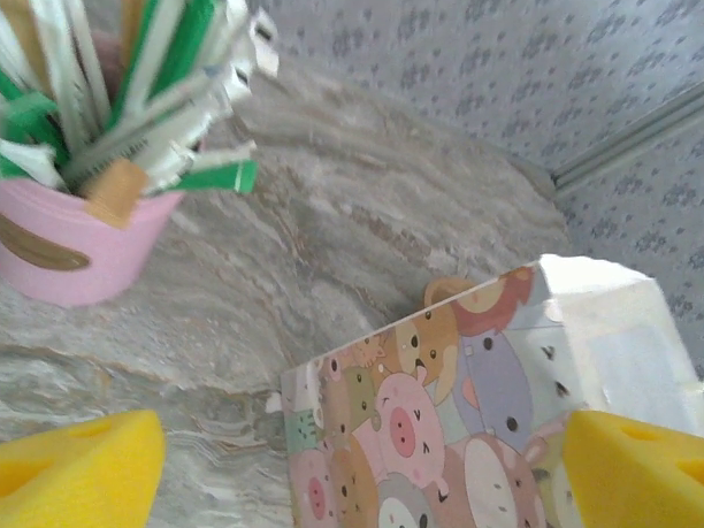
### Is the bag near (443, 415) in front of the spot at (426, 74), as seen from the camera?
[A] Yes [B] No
[A] Yes

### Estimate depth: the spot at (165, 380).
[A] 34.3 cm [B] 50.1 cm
[A] 34.3 cm

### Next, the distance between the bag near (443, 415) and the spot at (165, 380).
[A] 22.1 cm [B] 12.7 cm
[A] 22.1 cm

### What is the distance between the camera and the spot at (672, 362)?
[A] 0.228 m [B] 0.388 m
[A] 0.228 m

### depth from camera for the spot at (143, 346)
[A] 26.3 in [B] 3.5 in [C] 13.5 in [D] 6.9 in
[C] 13.5 in

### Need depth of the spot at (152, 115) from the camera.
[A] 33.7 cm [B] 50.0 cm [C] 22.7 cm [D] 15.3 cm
[C] 22.7 cm

